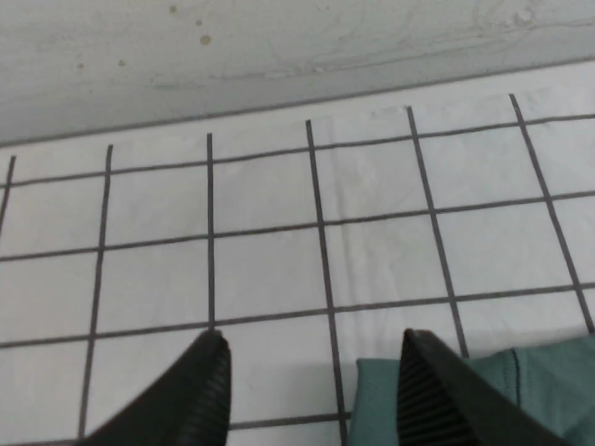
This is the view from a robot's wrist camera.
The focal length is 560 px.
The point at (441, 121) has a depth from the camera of 25.1 cm.
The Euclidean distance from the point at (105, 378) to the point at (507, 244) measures 16.4 cm.
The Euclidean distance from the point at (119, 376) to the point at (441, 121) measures 17.2 cm.
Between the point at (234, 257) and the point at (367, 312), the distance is 5.9 cm.
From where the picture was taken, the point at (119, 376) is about 21.2 cm away.
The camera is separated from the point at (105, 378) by 21.2 cm.
